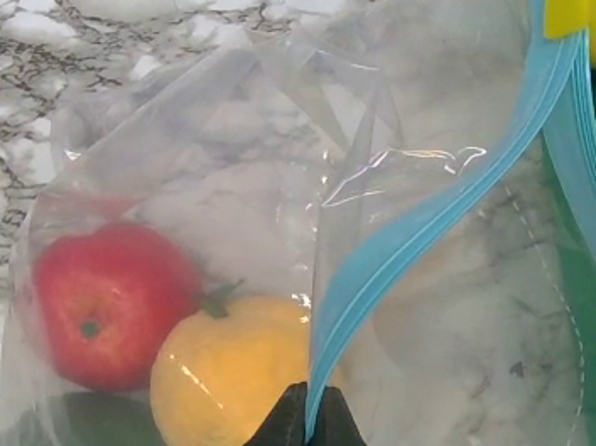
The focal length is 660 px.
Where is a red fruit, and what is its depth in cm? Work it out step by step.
Position in the image: (115, 286)
Edges: (45, 325), (199, 287)
Apparent span = √((199 - 45)² + (325 - 287)²) = 159 px
Physical span ≈ 6.5 cm
Distance = focal length × physical span / apparent span = 660 × 6.5 / 159 = 27.0 cm
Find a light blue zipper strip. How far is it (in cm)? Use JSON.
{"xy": [357, 303], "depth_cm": 12.4}
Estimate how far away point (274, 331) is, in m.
0.260
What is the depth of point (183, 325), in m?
0.272
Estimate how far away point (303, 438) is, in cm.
11.0
